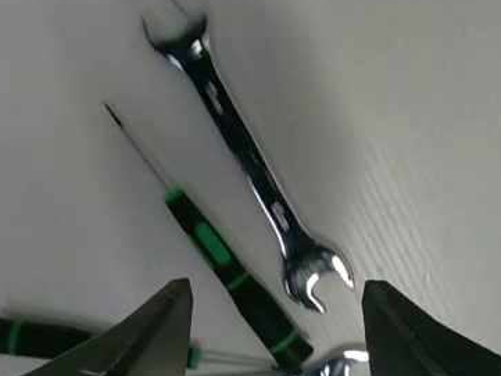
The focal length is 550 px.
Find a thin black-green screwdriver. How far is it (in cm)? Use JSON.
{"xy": [262, 311], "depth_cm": 24.6}
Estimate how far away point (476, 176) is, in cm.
24.8
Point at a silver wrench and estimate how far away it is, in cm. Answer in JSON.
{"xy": [175, 31], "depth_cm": 23.8}
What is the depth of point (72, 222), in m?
0.252
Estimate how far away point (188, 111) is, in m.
0.244
